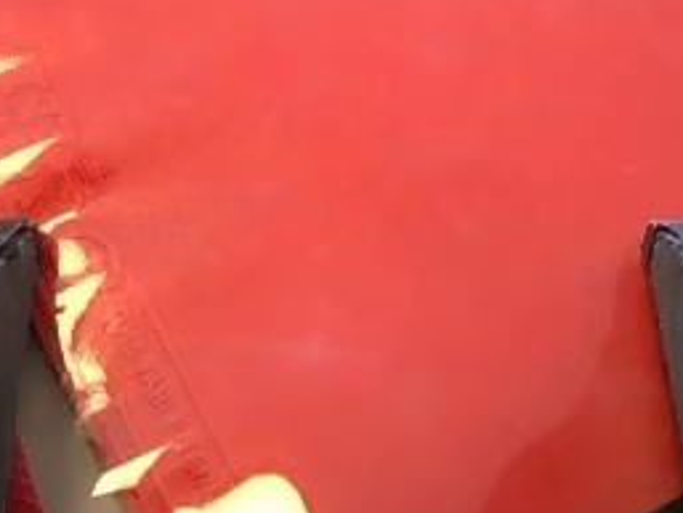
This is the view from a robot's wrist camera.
**Along the viewing direction, how far away is the spot at (354, 314)? A rough figure will do. Write numbers in words.**
Twelve centimetres.

**What distance separates the spot at (245, 461) from the camera? A rough figure will do. Write numbers in words.**
Twelve centimetres.

**Give the 3D distance separating the spot at (245, 461) and the spot at (33, 54). A rough figure will do. Write numbers in words.**
Six centimetres.

**Distance of the spot at (33, 54) from camera < 7 centimetres? Answer yes or no.**
No.

**i need the depth for the spot at (59, 41)
A rough figure will do. Write numbers in words.**
Thirteen centimetres.

**What's the depth of the spot at (280, 317) in this frame? A rough figure will do. Write numbers in words.**
Twelve centimetres.

